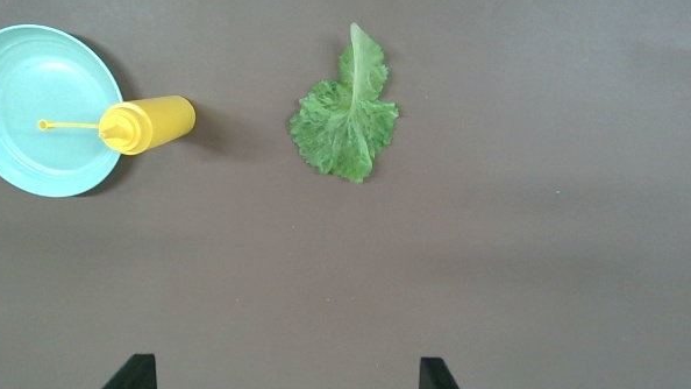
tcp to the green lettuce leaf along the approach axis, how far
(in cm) 37.1cm
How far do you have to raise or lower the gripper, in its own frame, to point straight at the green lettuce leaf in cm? up by 11.2cm
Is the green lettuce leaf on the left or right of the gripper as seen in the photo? right
